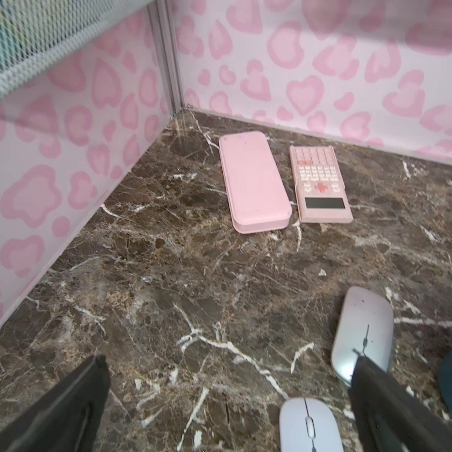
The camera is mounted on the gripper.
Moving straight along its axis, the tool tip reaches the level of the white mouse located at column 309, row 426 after 7.1 cm.
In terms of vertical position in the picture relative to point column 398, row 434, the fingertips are further up.
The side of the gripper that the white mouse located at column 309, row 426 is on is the right.
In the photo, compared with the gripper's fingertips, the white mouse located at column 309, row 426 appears lower.
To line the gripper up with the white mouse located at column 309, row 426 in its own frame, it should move 7.9 cm to the right and 18.1 cm down.
